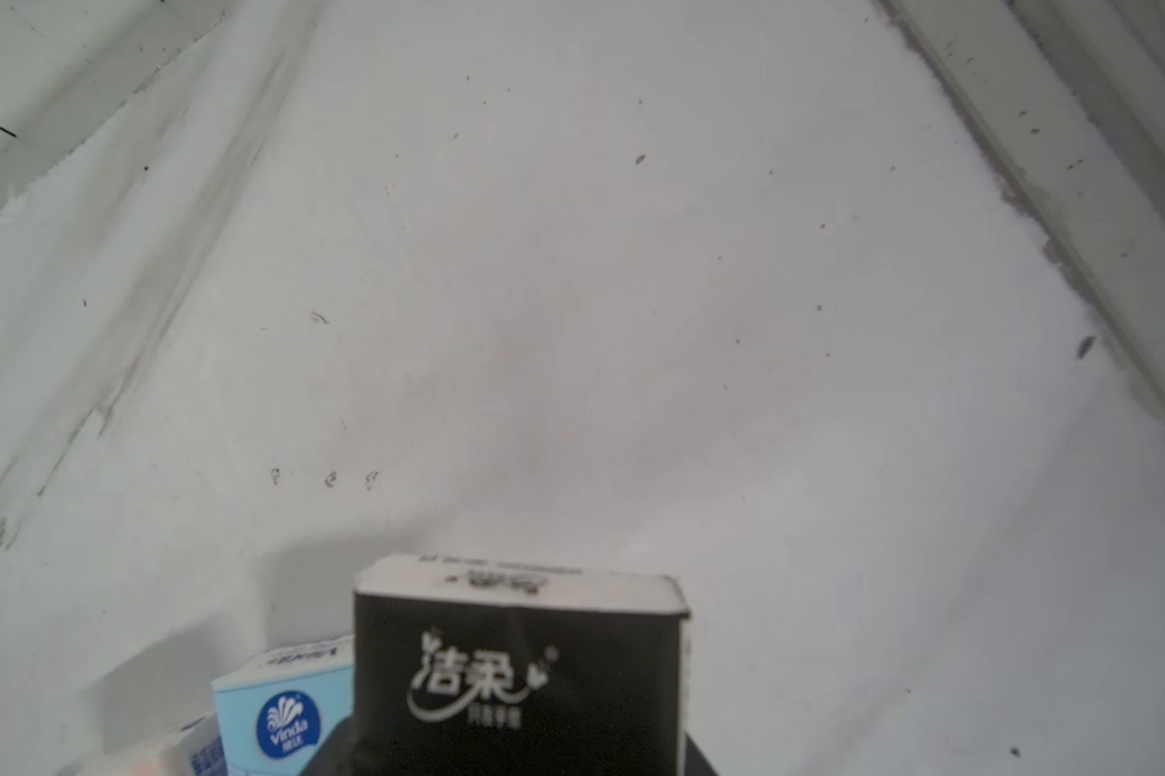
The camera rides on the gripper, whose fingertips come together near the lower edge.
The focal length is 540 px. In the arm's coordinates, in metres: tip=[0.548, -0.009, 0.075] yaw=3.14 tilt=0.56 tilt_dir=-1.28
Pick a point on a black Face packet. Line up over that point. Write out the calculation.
Black Face packet: pixel (516, 705)
Going straight down, the gripper lands at: (512, 744)
Offset right in the picture ≈ 0.005 m
Offset up in the picture ≈ 0.017 m
Picture right, in the arm's axes = (cos(yaw), sin(yaw)) = (cos(3.14), sin(3.14)) = (-1.000, 0.002)
Picture up, in the arm's axes = (-sin(yaw), cos(yaw)) = (-0.002, -1.000)
Move = offset right × picture right + offset up × picture up = 0.005 × (-1.000, 0.002) + 0.017 × (-0.002, -1.000) = (-0.005, -0.017) m
Target = tip + move = (0.548, -0.009) + (-0.005, -0.017) = (0.543, -0.026) m
Length of the move = √((-0.005)² + (-0.017)²) = 0.018 m
Already lined up (within 0.02 m)? 0.018 < 0.02, so yes
